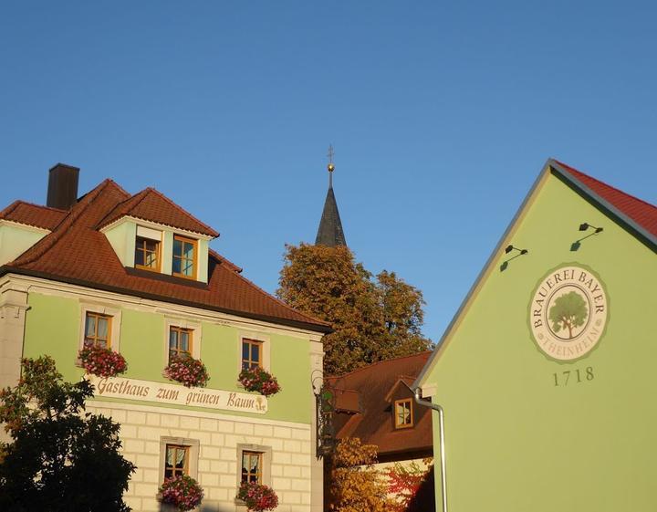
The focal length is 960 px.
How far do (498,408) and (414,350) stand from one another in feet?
97.6

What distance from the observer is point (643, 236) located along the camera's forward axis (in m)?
20.6

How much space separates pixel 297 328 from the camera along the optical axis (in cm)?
3033

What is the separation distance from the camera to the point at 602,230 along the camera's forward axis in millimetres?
21703

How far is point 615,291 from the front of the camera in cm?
2103

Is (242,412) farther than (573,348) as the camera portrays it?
Yes

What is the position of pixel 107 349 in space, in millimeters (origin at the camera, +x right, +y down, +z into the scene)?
(-5933, 2496, 25828)

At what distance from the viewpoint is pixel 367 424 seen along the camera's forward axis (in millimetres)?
38625

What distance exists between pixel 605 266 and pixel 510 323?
125 inches

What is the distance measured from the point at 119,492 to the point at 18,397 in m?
3.82

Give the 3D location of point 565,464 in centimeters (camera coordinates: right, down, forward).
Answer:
(525, 462, 2138)

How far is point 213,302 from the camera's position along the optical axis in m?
28.7

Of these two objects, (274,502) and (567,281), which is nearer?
(567,281)

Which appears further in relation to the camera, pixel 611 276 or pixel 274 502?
pixel 274 502

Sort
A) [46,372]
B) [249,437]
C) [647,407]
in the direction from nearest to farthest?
[647,407] < [46,372] < [249,437]

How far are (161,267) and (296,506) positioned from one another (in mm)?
8133

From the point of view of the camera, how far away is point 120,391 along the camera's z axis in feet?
84.9

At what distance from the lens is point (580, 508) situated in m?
20.8

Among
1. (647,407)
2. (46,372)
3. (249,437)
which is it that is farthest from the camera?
(249,437)

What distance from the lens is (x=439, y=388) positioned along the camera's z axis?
82.6 ft

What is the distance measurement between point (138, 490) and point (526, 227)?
40.1ft

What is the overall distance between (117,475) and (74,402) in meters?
2.02

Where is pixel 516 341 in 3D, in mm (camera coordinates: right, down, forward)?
(4547, 2080, 23359)
